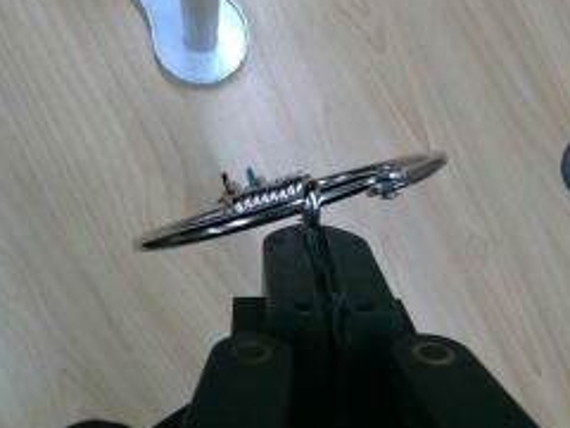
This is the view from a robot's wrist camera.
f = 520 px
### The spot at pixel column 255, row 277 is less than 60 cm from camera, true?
Yes.

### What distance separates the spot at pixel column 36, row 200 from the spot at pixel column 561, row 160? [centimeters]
34.6 cm.

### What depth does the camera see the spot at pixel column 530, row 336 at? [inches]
14.2 in.

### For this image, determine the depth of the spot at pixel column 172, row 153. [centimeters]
32.0 cm.

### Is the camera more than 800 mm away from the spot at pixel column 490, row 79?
No.

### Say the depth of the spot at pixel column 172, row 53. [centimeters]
31.0 cm.

